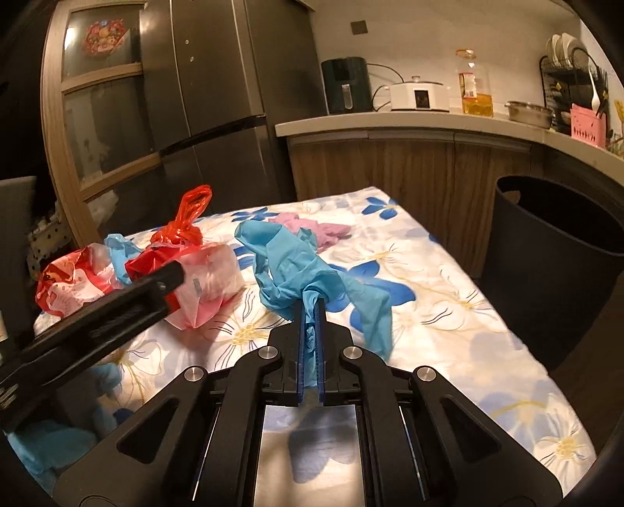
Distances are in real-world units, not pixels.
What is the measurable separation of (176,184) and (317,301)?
1.247 m

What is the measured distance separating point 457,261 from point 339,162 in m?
0.588

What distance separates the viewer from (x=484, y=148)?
0.552 metres

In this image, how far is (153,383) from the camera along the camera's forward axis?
0.139m

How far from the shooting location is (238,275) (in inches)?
8.76

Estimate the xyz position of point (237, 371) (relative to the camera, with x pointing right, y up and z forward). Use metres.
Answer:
(-0.024, -0.041, 0.070)

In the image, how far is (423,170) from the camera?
69.1 cm

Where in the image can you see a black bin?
(554,273)

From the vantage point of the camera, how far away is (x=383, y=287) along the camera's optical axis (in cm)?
21.4

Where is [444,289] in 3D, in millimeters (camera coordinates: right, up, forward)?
(132, -40, 202)

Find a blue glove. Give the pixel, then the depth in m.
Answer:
(304, 265), 0.124 m

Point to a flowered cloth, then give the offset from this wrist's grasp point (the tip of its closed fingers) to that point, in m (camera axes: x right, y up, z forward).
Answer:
(449,312), offset (0.119, -0.019, 0.045)

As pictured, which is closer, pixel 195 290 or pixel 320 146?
pixel 195 290

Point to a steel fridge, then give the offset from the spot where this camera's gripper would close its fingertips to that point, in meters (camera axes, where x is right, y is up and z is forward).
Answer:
(218, 98), offset (-0.335, 0.593, 0.578)

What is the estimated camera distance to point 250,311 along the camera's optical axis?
200 mm

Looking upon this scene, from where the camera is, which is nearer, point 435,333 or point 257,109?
point 435,333

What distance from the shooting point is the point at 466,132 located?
55.7cm

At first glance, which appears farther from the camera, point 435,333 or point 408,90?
point 408,90

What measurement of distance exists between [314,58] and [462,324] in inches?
55.31

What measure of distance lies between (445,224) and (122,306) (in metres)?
0.887

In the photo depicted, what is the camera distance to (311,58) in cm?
97.3
